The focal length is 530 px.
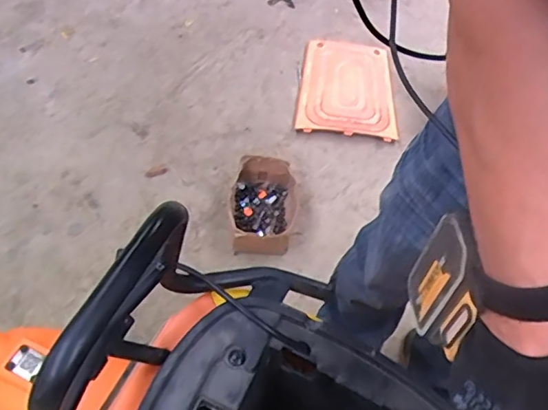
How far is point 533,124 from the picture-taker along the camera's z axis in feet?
0.930

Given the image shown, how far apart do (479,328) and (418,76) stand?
1.391 m

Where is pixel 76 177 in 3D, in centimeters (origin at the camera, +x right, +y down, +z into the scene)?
(-49.4, -6.8, 132.5)

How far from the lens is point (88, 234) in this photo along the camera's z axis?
4.052 ft

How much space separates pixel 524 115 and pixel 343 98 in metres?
1.271

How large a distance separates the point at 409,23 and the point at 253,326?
1.586 metres

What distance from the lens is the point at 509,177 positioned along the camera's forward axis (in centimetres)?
29.7

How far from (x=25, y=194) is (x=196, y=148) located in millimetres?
434

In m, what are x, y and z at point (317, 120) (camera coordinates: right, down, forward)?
(0.118, -0.233, 1.447)

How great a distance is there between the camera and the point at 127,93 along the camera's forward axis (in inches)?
59.10

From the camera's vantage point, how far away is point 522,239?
302 mm

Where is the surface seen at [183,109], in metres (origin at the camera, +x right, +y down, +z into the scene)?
(-0.256, -0.270, 1.497)

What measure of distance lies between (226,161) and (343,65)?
503 millimetres

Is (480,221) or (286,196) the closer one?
(480,221)

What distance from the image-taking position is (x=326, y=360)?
20.69 inches

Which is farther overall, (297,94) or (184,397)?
(297,94)

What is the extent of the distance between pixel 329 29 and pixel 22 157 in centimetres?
100.6

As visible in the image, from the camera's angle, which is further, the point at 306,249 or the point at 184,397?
the point at 306,249

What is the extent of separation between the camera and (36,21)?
1.725 metres

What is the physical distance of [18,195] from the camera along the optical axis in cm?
126.8

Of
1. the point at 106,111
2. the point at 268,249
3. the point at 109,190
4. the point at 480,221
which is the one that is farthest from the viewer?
the point at 106,111

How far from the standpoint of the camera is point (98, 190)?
1314 mm

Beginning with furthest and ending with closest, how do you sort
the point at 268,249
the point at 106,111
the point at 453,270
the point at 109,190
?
the point at 106,111 > the point at 109,190 > the point at 268,249 > the point at 453,270
